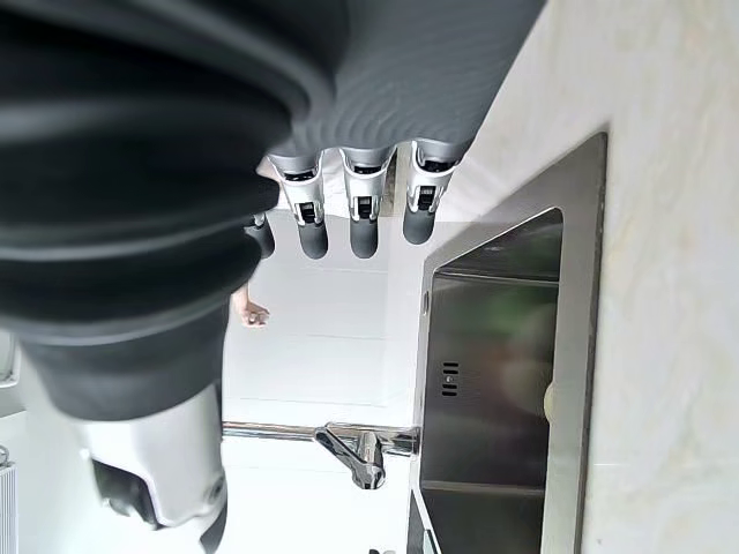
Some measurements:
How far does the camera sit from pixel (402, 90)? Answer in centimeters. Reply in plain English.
Looking through the camera, pixel (402, 90) is about 7.8 centimeters away.
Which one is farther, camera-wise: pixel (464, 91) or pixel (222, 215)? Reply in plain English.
Of pixel (464, 91) and pixel (222, 215), the one sitting further away is pixel (464, 91).
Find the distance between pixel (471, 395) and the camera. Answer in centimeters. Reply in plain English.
The distance between the lens and pixel (471, 395) is 50.8 centimeters.
